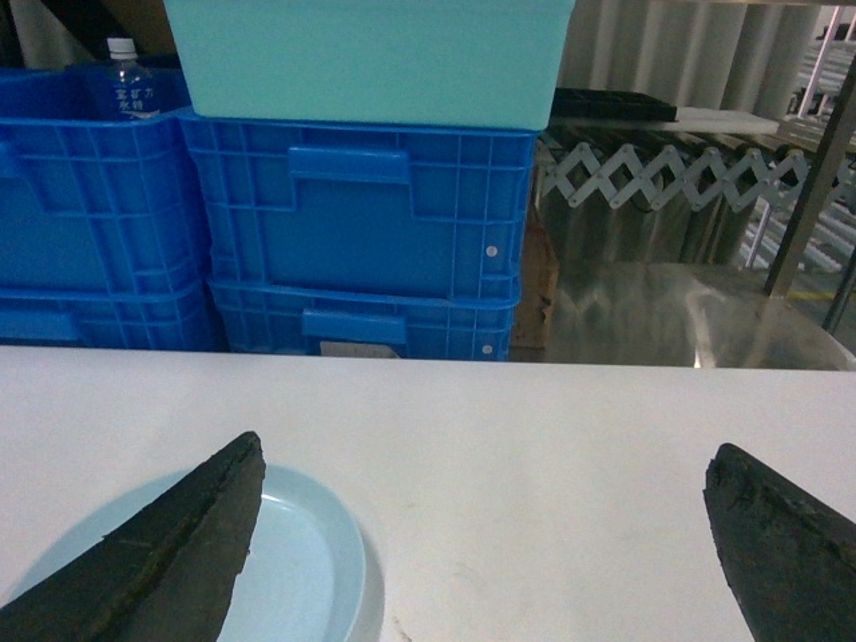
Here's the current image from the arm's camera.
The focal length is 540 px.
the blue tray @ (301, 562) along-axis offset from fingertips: 12.9 cm
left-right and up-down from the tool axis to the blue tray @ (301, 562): left by 9.2 cm, down by 20.9 cm
